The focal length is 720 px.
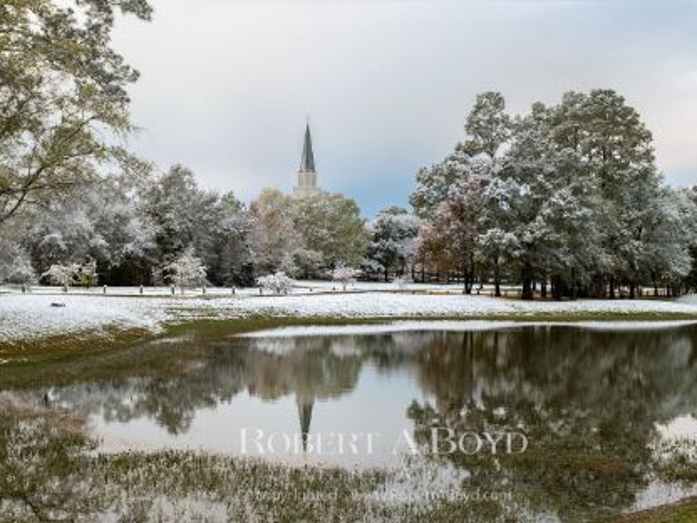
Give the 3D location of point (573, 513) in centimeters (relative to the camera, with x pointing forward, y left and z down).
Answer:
(1072, -342, 383)

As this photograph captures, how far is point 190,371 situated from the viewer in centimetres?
2723

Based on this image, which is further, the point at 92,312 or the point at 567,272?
the point at 567,272

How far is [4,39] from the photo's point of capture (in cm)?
3114

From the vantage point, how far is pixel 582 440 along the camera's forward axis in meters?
15.7

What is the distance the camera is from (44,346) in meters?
31.9

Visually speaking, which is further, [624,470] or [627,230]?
[627,230]

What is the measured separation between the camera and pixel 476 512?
10731 millimetres

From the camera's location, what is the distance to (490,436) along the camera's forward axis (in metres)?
16.0

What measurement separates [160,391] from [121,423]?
15.9 feet

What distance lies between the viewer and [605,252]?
67200mm

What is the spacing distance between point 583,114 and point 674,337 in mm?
35192

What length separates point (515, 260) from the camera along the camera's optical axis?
206 feet

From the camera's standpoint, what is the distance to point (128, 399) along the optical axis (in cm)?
2134

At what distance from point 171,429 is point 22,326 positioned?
1900cm

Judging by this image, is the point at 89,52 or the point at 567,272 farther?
the point at 567,272

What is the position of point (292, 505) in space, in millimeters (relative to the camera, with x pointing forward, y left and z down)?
(11094, 856, 3757)

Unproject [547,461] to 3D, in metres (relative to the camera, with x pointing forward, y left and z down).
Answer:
(13.77, -3.87, 3.90)

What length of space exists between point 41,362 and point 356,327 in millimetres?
21993

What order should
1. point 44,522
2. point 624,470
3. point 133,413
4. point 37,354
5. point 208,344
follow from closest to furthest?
point 44,522 < point 624,470 < point 133,413 < point 37,354 < point 208,344

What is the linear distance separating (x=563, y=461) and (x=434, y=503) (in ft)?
12.7

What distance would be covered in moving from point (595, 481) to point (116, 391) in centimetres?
1557

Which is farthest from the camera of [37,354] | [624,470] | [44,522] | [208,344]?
[208,344]
